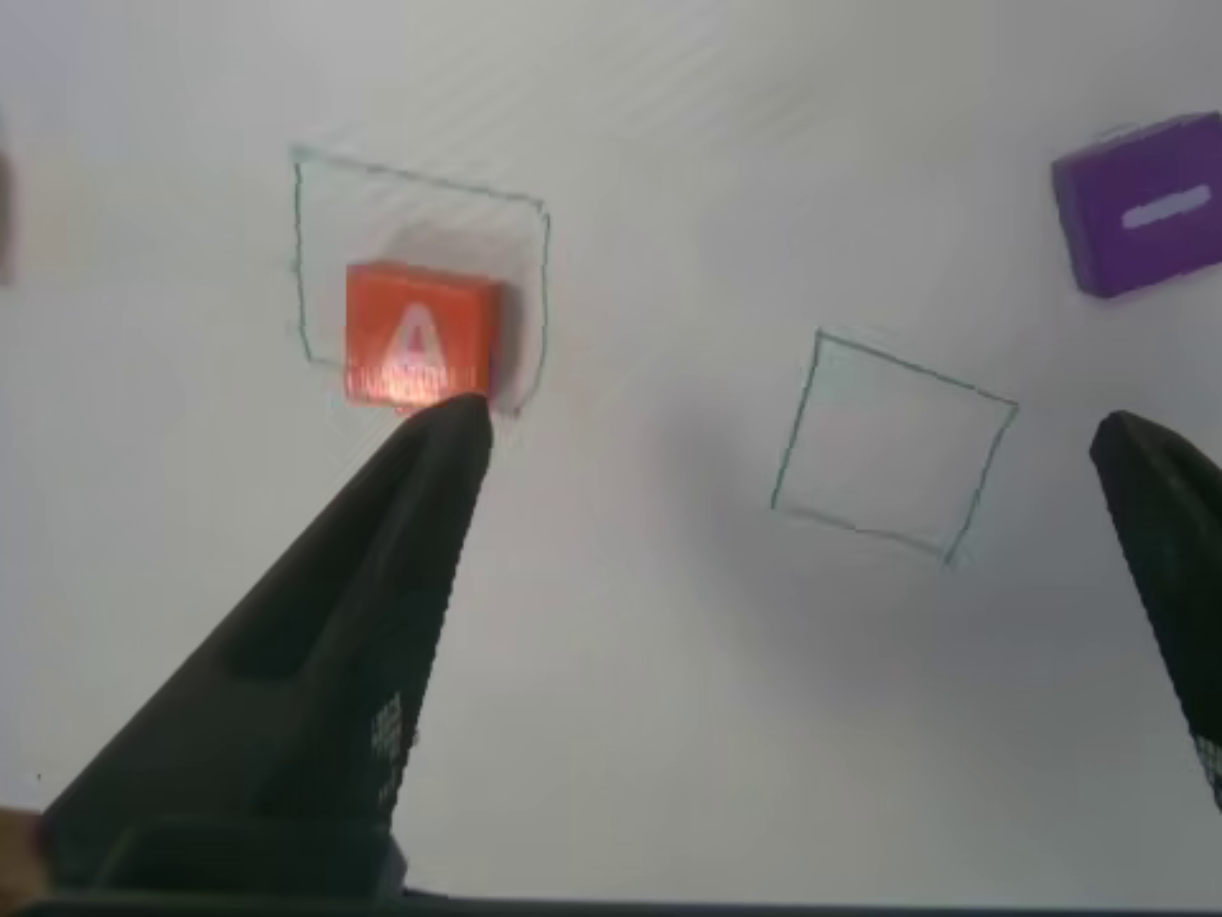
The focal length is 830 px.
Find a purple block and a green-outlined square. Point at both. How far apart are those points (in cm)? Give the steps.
Purple block: pixel (1144, 187), depth ≈ 16.5 cm
Green-outlined square: pixel (854, 431), depth ≈ 20.1 cm
Gap in the image plane ≈ 7.1 cm
Depth gap = 20.1 - 16.5 = 3.6 cm
Total distance = sqrt(gap in the image plane^2 + depth gap^2) = sqrt(7.1^2 + 3.6^2) = 8.0 cm
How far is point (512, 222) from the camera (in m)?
0.185
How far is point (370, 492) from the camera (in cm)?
10.0
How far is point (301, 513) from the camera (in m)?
0.211
